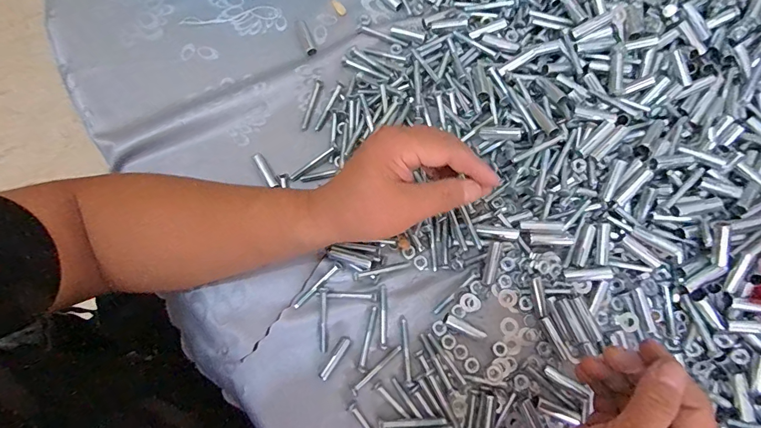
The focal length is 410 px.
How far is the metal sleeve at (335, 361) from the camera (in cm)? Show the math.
Edges: (348, 336), (322, 380)
Real span ≈ 4.4 cm
Span in pixels = √((348 - 322)² + (380 - 336)²) = 51 px
Depth = focal length · real span / span in pixels = 410 · 4.4 / 51 = 35.4 cm
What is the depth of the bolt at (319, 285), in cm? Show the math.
Edges: (294, 308), (341, 263)
Real span ≈ 5.9 cm
Span in pixels = √((341 - 294)² + (308 - 263)²) = 65 px
Depth = focal length · real span / span in pixels = 410 · 5.9 / 65 = 37.2 cm
